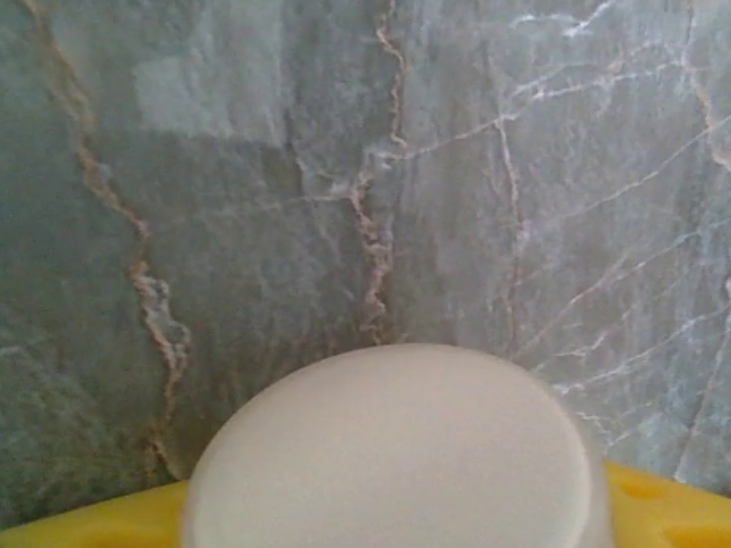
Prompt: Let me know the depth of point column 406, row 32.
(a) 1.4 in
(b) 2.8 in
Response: (b) 2.8 in

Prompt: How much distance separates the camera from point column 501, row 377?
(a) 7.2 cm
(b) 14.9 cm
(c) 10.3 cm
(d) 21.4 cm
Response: (a) 7.2 cm

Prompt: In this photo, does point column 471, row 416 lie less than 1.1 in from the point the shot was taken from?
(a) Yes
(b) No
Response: (b) No

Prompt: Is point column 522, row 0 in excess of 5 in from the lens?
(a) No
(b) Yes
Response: (a) No

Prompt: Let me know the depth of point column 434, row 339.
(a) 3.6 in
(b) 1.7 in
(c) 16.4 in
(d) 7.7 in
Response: (a) 3.6 in

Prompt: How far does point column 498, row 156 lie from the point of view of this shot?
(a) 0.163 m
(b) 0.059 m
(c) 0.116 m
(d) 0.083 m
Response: (d) 0.083 m

